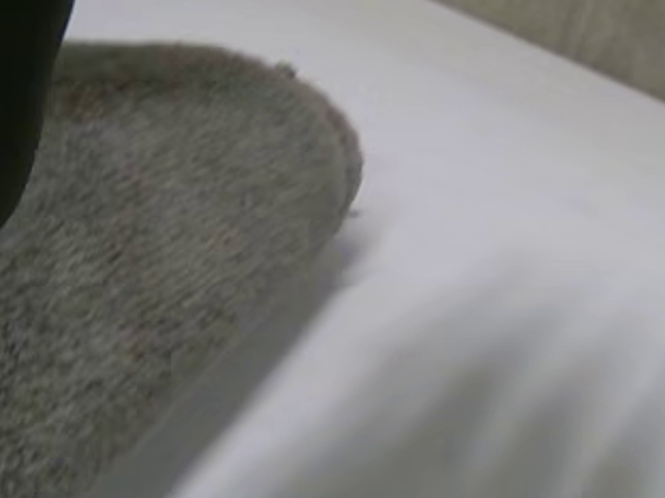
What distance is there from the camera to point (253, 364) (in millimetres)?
259

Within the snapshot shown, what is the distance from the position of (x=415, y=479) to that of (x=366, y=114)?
0.813 ft

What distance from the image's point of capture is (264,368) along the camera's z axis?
0.844 feet

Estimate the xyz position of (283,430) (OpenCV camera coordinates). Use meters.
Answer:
(-0.013, 0.049, 0.238)

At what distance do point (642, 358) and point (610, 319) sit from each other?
0.02 m

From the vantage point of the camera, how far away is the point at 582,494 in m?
0.24

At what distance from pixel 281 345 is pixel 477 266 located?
100 millimetres

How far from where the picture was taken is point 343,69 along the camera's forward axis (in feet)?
1.61

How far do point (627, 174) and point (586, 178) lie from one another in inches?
1.52

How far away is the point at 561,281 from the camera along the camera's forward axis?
337mm

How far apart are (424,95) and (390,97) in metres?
0.03

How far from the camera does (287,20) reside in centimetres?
55.0

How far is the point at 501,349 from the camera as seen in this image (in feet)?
0.95

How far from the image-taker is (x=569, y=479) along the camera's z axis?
0.24 metres

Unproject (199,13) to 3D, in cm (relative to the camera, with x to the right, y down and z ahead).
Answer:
(-8.0, -14.4, 51.8)

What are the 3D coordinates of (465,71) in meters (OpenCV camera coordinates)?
(0.089, -0.119, 0.553)

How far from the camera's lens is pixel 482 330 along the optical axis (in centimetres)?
29.5

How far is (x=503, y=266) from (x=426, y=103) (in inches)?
6.60
